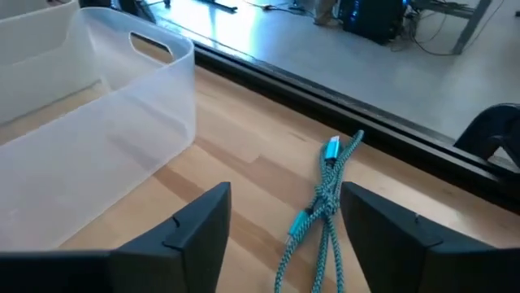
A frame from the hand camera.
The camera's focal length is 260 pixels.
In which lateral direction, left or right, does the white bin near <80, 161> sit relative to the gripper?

left

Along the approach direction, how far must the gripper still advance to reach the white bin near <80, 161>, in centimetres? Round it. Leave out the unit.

4

